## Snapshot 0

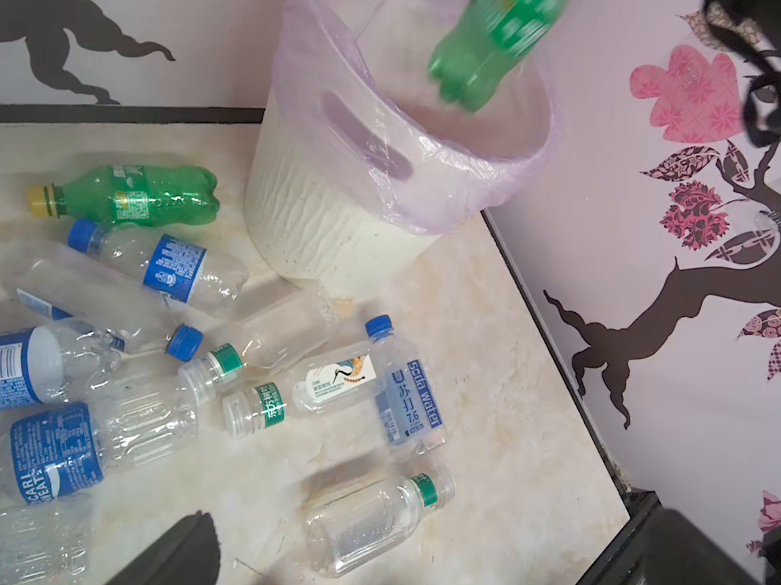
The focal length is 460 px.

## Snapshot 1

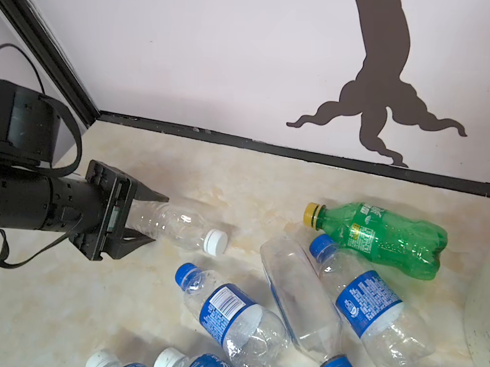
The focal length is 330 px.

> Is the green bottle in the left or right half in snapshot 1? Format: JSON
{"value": "right"}
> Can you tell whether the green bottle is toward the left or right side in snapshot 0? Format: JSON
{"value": "left"}
